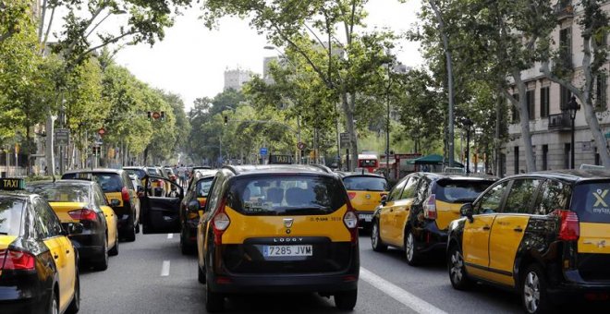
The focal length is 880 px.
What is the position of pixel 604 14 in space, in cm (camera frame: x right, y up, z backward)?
(884, 421, -2602)

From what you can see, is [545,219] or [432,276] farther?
[432,276]

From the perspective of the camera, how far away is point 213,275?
365 inches

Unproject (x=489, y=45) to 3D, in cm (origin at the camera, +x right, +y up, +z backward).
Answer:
(630, 381, -3017)

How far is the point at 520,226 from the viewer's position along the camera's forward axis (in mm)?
9641

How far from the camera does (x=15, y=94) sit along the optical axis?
32562 mm

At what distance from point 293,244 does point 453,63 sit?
30.2 m

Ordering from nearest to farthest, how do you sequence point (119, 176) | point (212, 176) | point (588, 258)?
1. point (588, 258)
2. point (212, 176)
3. point (119, 176)

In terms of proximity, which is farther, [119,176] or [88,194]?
[119,176]

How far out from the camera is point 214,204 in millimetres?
9984

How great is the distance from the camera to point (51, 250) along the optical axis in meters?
7.96

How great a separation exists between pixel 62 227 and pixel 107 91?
52463 mm

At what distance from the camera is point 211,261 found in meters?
9.38

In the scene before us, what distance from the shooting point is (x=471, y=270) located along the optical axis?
36.4 feet

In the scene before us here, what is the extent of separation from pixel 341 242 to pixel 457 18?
2032 centimetres

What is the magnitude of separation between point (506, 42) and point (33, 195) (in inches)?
904

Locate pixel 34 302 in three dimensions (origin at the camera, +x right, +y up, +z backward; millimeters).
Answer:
(-2140, -1153, -6988)

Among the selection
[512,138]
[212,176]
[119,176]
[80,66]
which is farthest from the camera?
[512,138]

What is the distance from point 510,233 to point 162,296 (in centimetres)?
435

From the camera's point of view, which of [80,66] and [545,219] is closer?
[545,219]

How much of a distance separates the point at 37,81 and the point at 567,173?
89.9ft

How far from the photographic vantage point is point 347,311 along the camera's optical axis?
9.86 metres

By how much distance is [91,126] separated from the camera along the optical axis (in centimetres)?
5750
